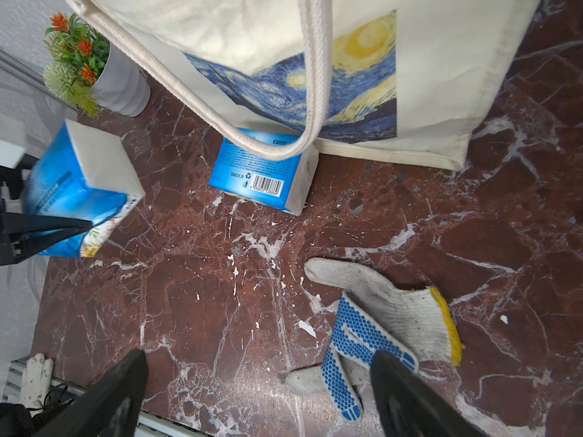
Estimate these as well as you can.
To have a horizontal scan of the image reach the blue barcode-printed tissue pack at (83, 182) before the barcoded tissue pack at (270, 182), should it begin at the right or left edge?
Answer:
left
Trading the positions of the blue barcode-printed tissue pack at (83, 182) and the barcoded tissue pack at (270, 182), which of them, the blue barcode-printed tissue pack at (83, 182) or the barcoded tissue pack at (270, 182), moves to the right?
Answer:
the blue barcode-printed tissue pack
Of the two upright gridlines in a rule-of-thirds overlay, which one, left or right, is closer to the canvas bag at (380, 76)?
Answer:
right
If the robot turns its camera a little to the left, does the canvas bag at (380, 76) move toward the middle of the view?
Answer:
no
